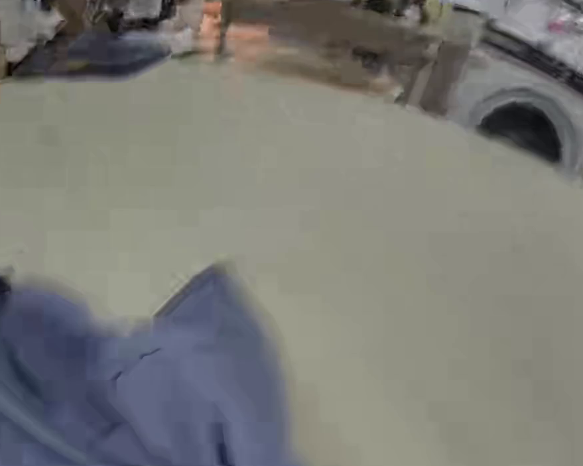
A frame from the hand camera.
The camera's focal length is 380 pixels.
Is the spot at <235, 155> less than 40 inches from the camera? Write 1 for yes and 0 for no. 1
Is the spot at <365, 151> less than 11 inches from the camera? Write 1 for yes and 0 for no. 0
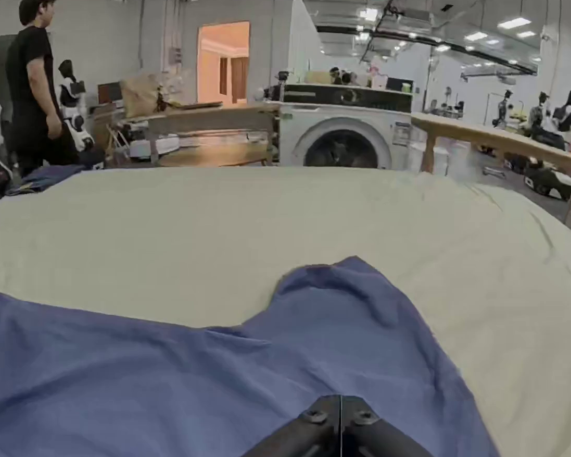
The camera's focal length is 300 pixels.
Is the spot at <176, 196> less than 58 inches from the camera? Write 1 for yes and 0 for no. 1
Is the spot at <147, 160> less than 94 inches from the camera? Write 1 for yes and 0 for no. 0
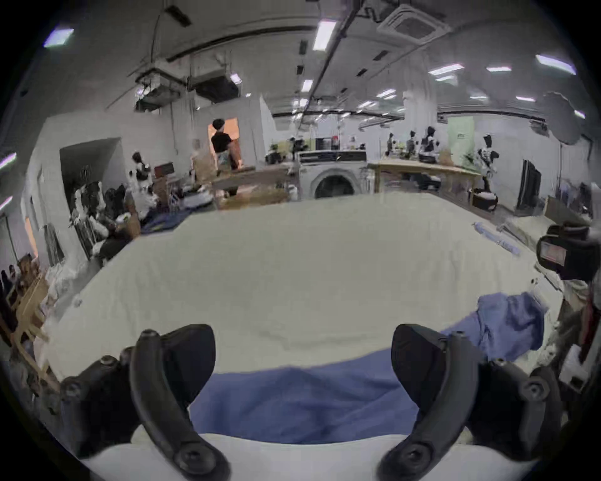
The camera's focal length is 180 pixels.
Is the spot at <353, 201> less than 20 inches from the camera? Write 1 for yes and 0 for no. 0
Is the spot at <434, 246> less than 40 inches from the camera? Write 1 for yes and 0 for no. 1
